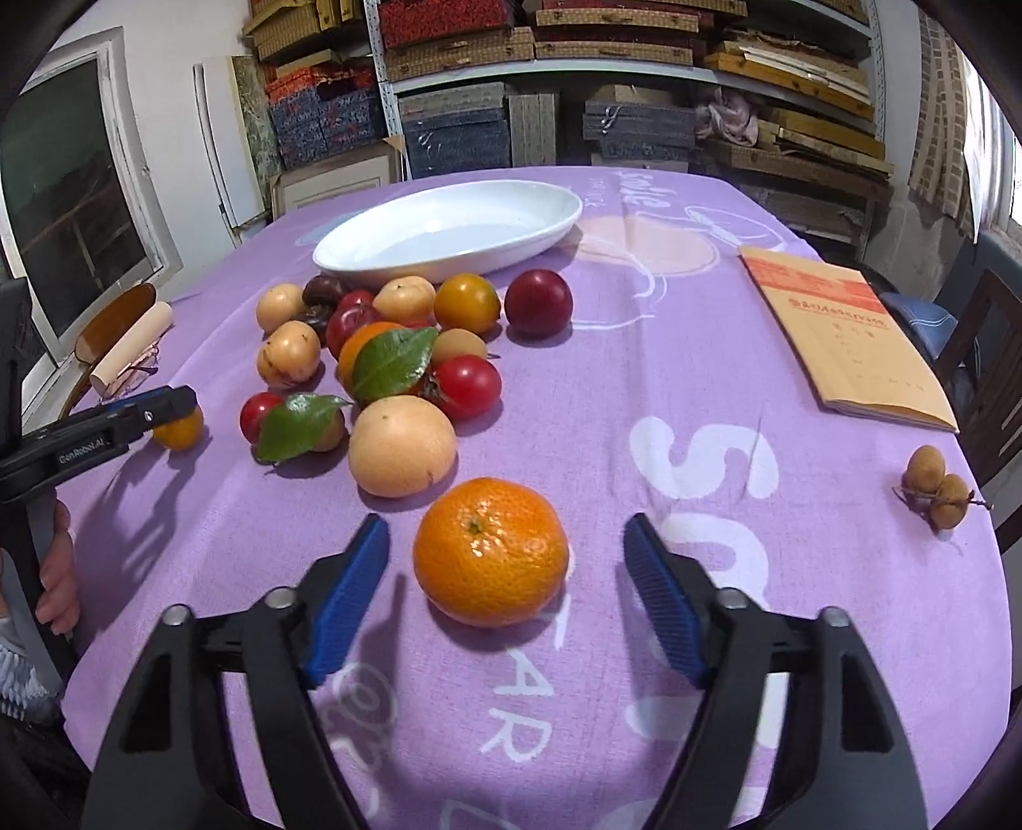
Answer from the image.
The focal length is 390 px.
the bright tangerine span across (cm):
5
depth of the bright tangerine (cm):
10
